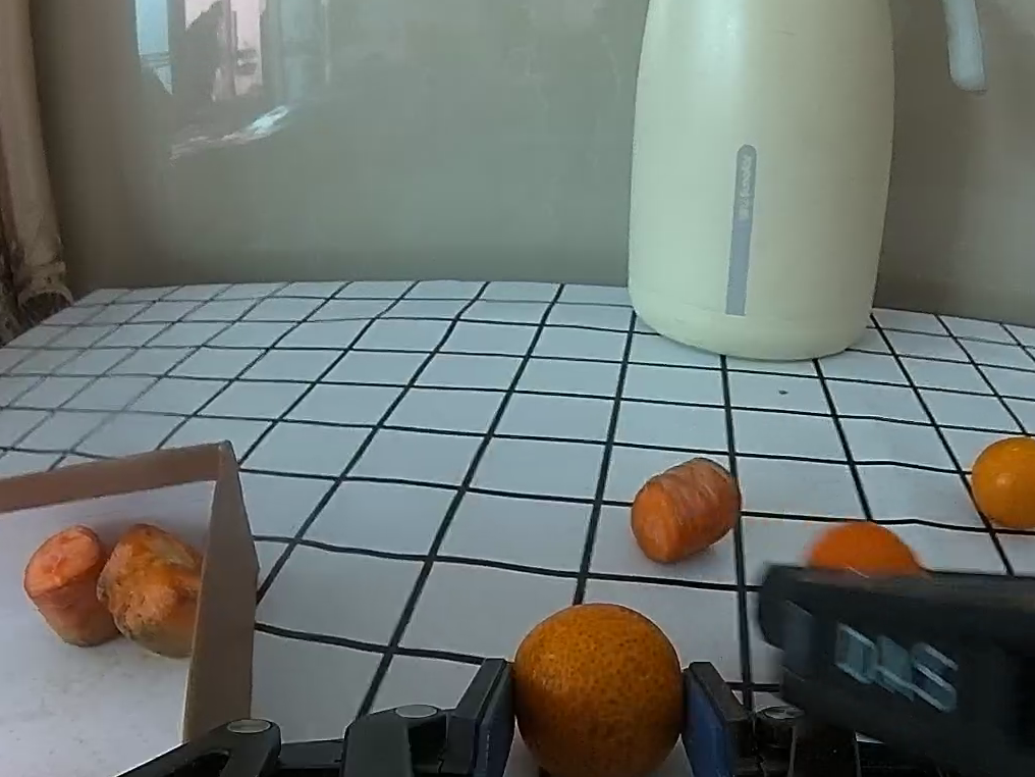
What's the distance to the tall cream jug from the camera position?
~287 mm
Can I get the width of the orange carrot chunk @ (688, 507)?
~34 mm
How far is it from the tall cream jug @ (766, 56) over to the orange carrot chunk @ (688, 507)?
~211 mm
